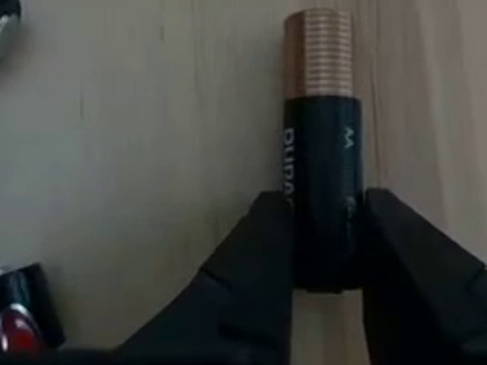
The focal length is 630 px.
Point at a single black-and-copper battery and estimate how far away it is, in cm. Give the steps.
Pixel: (317, 136)
Opposite edges: (322, 8), (322, 291)
Span in the image = 291 - 8 = 283 px
True span ≈ 4.8 cm
Depth = focal length * true span / span in the image = 630 * 4.8 / 283 = 10.7 cm
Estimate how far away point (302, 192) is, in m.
0.103
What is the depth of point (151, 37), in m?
0.116
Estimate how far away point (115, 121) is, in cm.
11.2
